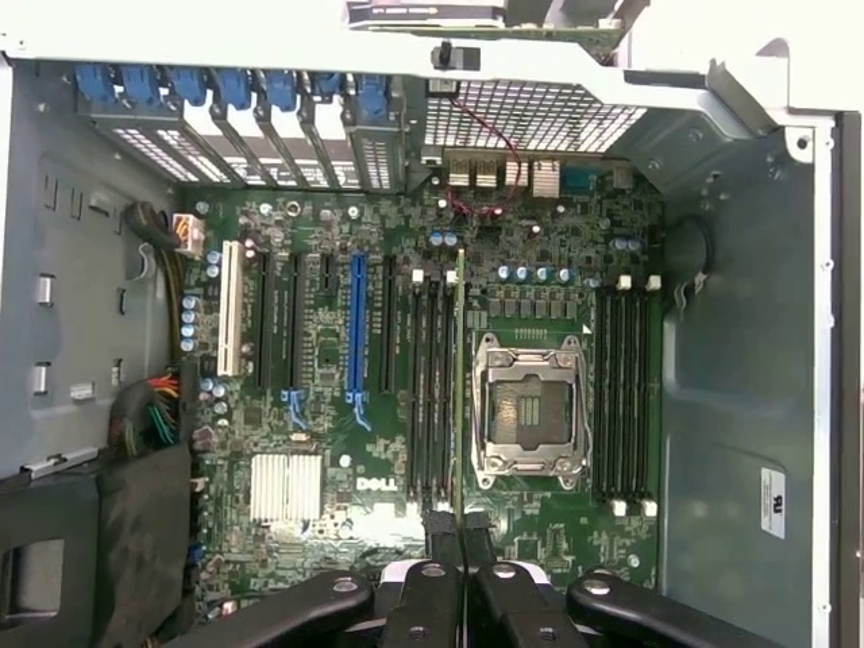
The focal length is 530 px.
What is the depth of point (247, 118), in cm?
24.7
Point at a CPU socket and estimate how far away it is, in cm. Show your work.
Location: (529, 432)
Edges: (529, 475), (531, 348)
Size in the image = √((531 − 529)² + (475 − 348)²) = 127 px
Physical size ≈ 8.3 cm
Distance from the camera = focal length × physical size ÷ size in the image = 530 × 8.3 ÷ 127 = 34.6 cm
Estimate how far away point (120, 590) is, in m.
0.24
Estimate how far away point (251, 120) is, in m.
0.25
